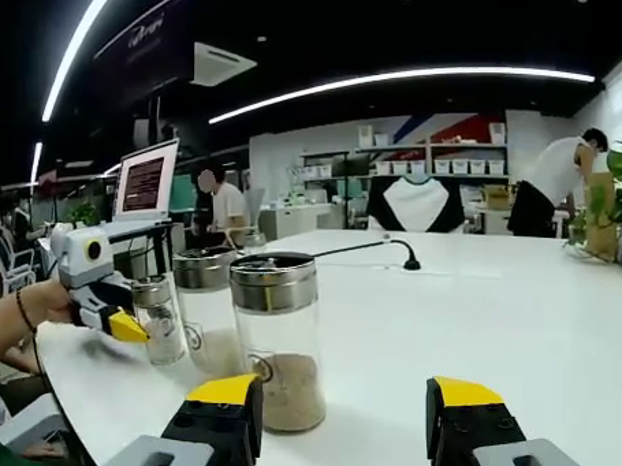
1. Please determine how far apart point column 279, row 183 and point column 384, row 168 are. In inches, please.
85.4
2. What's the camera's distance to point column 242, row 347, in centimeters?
16.5
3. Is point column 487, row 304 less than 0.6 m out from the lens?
yes
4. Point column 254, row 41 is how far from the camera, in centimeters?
252.1
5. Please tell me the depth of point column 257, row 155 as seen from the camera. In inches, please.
238.1
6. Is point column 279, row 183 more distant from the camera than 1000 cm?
no
